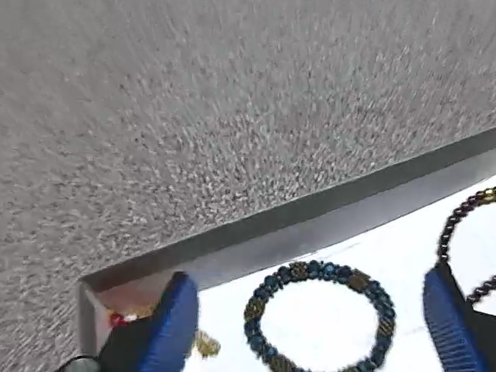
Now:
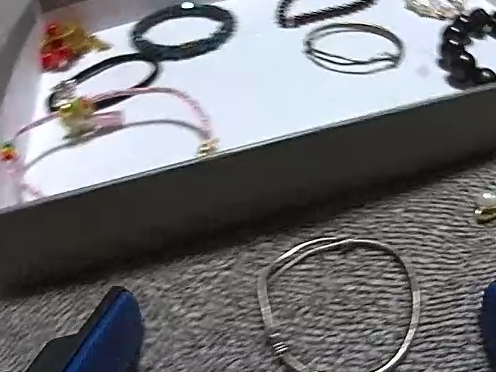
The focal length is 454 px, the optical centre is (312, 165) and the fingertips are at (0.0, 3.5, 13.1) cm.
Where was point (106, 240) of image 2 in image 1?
out of view
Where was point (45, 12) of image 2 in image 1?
[102, 292]
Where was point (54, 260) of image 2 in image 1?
out of view
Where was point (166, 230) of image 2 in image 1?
out of view
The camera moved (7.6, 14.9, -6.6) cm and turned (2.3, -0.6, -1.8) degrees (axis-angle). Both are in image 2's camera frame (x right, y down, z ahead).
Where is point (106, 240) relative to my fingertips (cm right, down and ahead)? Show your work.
Match in image 1: out of view, so can't triangulate
Depth by eye ≈ 12.0 cm
Right of the camera ≈ -6.0 cm
Down from the camera ≈ 2.2 cm
Offset = (right, down, depth) - fingertips = (-6.0, 2.2, 12.0) - (0.0, 3.5, 13.1) = (-6.0, -1.3, -1.1) cm
Between the fingers? no
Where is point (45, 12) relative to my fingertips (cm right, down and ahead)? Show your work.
Match in image 1: (102, 292)
Lens distortion: too large to triangulate
Depth by eye ≈ 23.0 cm
Right of the camera ≈ -16.2 cm
Down from the camera ≈ -9.2 cm
Offset = (right, down, depth) - fingertips = (-16.2, -9.2, 23.0) - (0.0, 3.5, 13.1) = (-16.2, -12.7, 9.9) cm
Between the fingers? no
